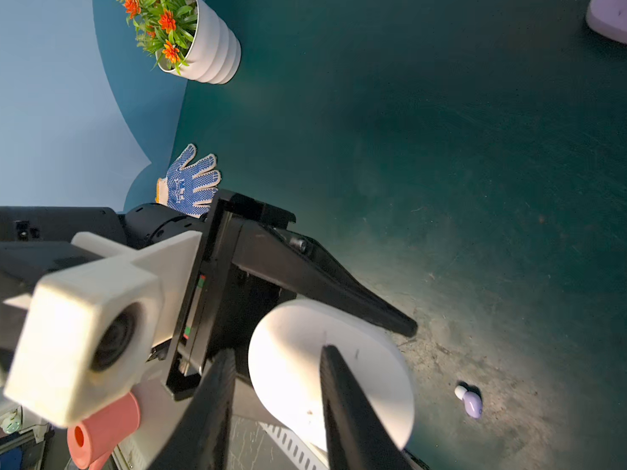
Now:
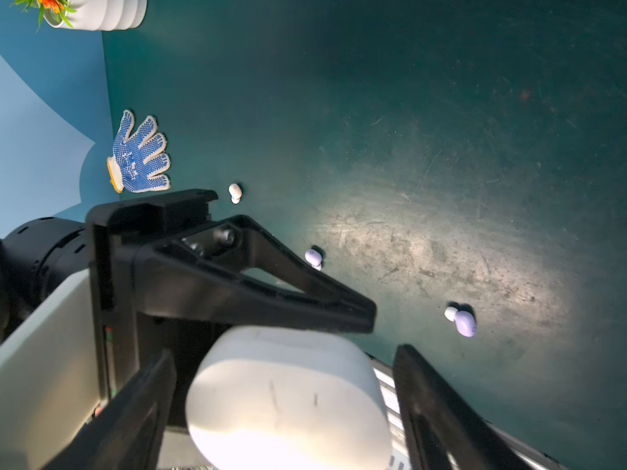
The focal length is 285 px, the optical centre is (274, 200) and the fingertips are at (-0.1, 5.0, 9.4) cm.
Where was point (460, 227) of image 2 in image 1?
[477, 314]
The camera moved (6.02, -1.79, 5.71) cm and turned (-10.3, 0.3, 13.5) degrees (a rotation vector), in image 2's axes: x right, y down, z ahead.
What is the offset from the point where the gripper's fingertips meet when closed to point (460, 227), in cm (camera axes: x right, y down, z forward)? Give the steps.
Same point in image 1: (477, 314)
Lens distortion: small
With the camera's turn undone = (477, 314) rotated by (10.3, -0.3, -13.5) degrees = (481, 211)
Disparity in x = 481 − 460 = 21 px
Pixels from centre = 481 − 274 = 207 px
Depth = (focal length × move right − pixels from centre × move ahead) ÷ disparity = (285 × 6.02 − 207 × 5.71) ÷ 21 = (1715.7 − 1181.97) ÷ 21 = 533.73 ÷ 21 = 25.4 cm
Right of the camera = (x − centre x) × depth ÷ focal length = (460 − 274) × 25.4 ÷ 285 = 16.6 cm
Down from the camera = (y − centre y) × depth ÷ focal length = (227 − 200) × 25.4 ÷ 285 = 2.4 cm
Offset = (right, down, depth) − fingertips = (16.6, 2.4, 25.4) − (-0.1, 5.0, 9.4) = (16.7, -2.6, 16.0) cm
Between the fingers? no
